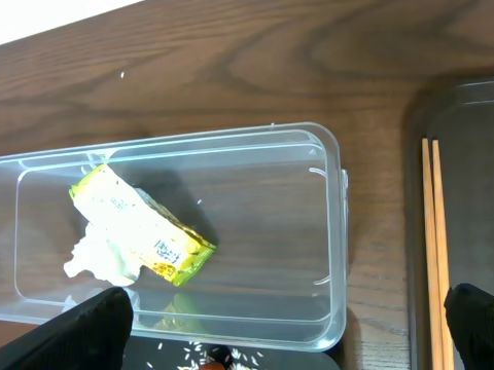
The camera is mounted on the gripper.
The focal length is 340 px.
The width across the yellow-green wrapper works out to 0.049m.
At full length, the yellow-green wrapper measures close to 0.130m.
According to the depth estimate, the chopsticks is 0.256m from the camera.
